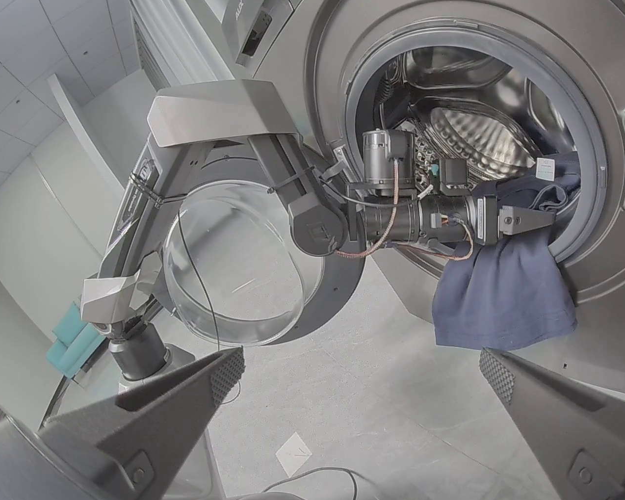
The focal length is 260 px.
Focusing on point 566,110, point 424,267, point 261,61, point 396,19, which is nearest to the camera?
point 566,110

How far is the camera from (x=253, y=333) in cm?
49.5

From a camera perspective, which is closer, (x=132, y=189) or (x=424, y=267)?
(x=132, y=189)

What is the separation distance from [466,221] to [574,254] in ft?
0.417

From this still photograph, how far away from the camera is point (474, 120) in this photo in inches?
16.98

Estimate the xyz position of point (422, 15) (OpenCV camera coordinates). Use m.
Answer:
(0.084, -0.193, 0.144)

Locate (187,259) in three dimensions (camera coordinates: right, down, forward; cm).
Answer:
(-23.0, 2.0, 45.6)

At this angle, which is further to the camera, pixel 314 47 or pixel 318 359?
pixel 318 359

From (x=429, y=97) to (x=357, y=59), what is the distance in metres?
0.360

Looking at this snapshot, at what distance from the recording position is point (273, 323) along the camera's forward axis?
0.511 metres

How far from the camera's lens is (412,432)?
0.469m

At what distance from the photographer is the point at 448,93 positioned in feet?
1.408

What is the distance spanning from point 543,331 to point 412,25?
1.182 feet

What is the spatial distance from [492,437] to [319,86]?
681mm

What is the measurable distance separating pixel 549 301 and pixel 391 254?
0.314 meters

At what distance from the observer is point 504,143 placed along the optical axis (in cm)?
40.4

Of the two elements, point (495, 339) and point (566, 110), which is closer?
point (566, 110)

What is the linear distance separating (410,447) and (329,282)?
401mm

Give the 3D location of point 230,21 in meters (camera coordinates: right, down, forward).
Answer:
(-0.149, -0.359, 0.312)

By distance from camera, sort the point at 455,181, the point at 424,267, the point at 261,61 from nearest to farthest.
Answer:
1. the point at 455,181
2. the point at 261,61
3. the point at 424,267

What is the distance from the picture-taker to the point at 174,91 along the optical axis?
21.1 centimetres

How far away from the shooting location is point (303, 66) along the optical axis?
289 mm

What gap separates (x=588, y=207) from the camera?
13.9 centimetres
